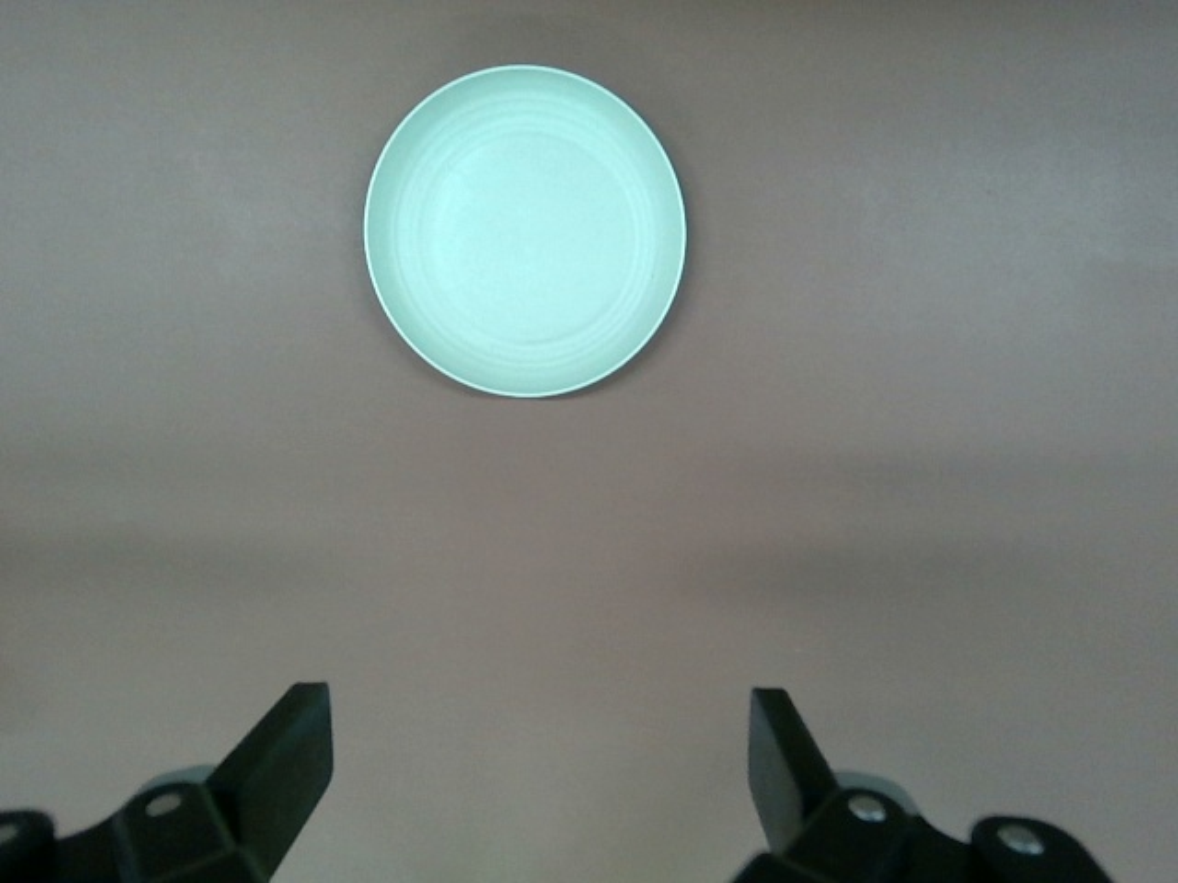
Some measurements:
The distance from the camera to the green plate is 0.516 m.
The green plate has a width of 0.225 m.
